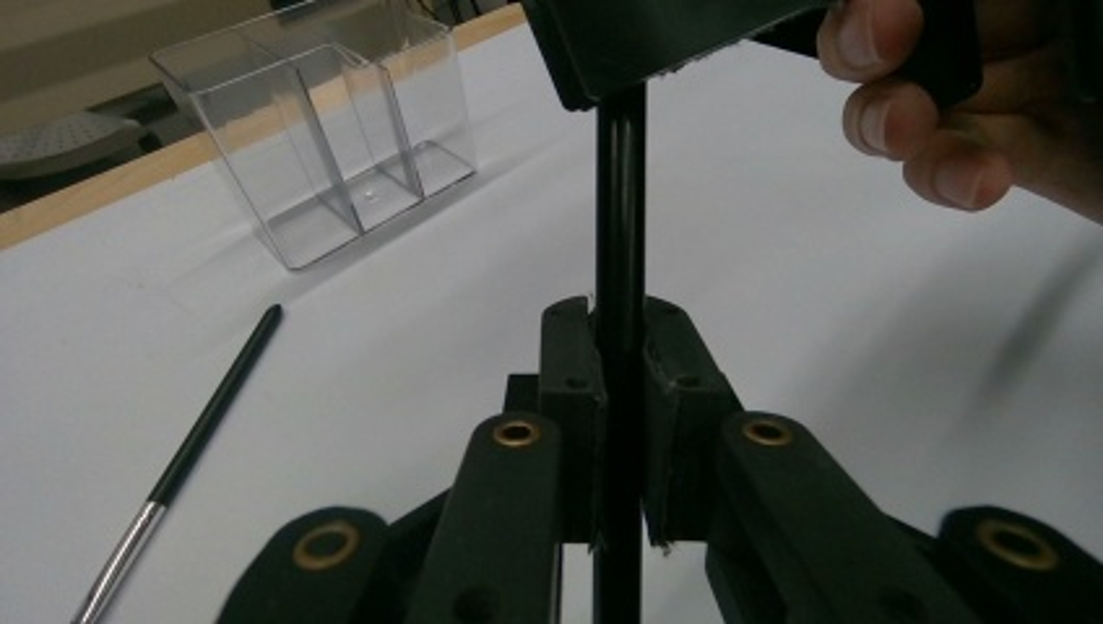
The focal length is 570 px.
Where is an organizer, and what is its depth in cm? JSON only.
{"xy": [318, 87], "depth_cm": 25.5}
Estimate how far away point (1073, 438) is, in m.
0.203
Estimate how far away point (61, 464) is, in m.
0.231
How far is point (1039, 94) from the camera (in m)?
0.158
